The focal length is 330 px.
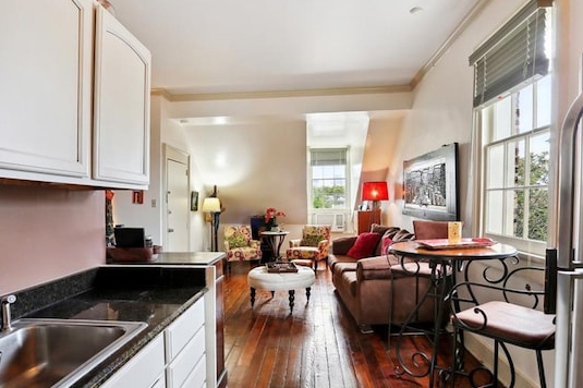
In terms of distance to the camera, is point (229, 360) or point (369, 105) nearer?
point (229, 360)

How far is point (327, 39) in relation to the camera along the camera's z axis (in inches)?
121

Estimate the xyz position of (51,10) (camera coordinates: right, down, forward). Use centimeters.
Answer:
(-82, -62, 110)

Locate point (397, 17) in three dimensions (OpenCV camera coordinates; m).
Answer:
(0.88, -1.47, 2.72)

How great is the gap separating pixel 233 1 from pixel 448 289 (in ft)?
9.41

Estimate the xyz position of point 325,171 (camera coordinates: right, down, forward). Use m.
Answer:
(0.74, -0.49, 7.17)

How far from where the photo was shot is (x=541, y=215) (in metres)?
2.02

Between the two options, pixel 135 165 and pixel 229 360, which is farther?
pixel 229 360

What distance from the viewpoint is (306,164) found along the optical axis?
6155 millimetres

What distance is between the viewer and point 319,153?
715 centimetres

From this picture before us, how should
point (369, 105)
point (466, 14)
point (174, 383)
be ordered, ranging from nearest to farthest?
point (174, 383)
point (466, 14)
point (369, 105)

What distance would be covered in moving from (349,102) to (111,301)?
3.82 m

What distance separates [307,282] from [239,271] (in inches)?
95.4

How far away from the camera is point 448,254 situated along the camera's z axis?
70.6 inches

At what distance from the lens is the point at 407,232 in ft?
12.0

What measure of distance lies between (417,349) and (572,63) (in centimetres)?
230

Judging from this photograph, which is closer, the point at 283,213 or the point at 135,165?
the point at 135,165

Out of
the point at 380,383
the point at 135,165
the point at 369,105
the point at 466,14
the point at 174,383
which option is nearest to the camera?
the point at 174,383

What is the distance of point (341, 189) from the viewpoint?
712 cm

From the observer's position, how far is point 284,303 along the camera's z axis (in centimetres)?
399

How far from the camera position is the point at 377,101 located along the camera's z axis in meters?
4.46

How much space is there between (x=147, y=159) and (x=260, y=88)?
9.93ft

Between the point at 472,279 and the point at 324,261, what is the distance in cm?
373
